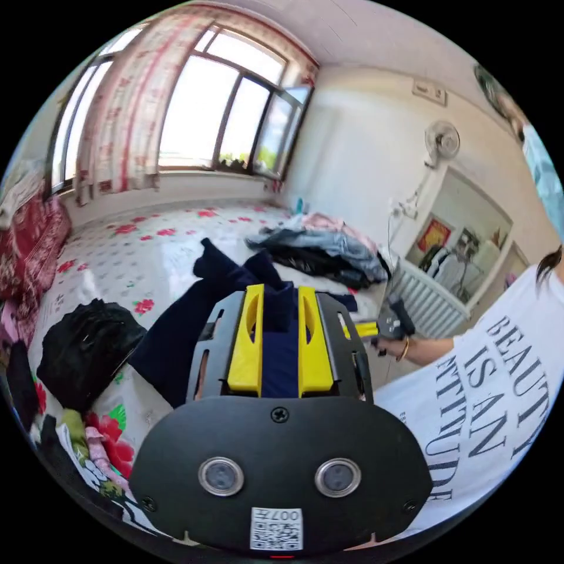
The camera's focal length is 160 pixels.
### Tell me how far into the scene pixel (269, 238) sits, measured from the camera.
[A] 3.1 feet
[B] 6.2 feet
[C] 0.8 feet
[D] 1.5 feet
A

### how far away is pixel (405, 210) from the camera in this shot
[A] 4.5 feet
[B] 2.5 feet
A

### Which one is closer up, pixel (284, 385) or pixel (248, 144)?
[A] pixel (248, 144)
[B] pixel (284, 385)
B

